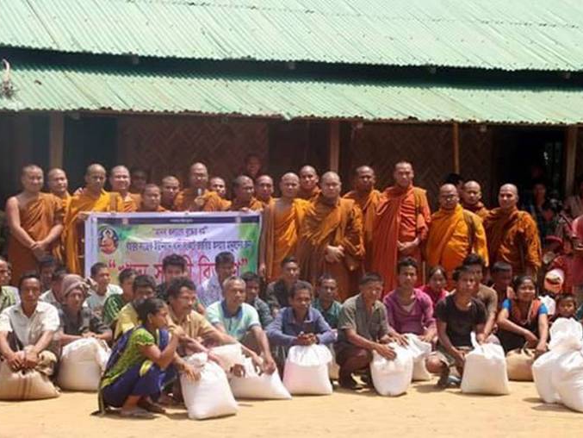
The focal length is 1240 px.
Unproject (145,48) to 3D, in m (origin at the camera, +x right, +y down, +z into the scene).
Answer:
(-1.50, -1.74, 12.66)

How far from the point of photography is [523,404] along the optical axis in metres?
8.67

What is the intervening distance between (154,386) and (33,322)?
1.18 metres

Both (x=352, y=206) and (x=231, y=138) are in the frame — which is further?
(x=231, y=138)

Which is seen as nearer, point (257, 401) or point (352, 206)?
point (257, 401)

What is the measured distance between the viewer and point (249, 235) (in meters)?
10.9

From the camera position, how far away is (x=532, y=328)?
32.2 ft

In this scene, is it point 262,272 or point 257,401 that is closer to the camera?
point 257,401

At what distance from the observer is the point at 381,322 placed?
9244 millimetres

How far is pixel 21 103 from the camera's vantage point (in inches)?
439

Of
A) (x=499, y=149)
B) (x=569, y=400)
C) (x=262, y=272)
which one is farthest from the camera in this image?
(x=499, y=149)

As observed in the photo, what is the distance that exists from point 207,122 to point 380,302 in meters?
4.94

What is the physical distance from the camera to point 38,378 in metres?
8.39

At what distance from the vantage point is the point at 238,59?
12.8 metres

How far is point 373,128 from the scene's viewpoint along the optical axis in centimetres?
1450

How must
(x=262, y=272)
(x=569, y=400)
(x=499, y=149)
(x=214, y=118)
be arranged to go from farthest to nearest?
(x=499, y=149)
(x=214, y=118)
(x=262, y=272)
(x=569, y=400)

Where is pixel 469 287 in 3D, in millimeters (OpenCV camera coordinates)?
(1346, 517, 9363)

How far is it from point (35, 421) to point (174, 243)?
3.19m

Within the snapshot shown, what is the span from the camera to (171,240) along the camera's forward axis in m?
10.6

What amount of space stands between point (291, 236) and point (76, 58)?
3.39 meters

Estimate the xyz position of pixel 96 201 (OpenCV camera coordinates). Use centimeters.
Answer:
(-165, -15, 1043)

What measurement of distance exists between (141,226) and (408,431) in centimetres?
371

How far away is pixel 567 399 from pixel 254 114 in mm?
4607
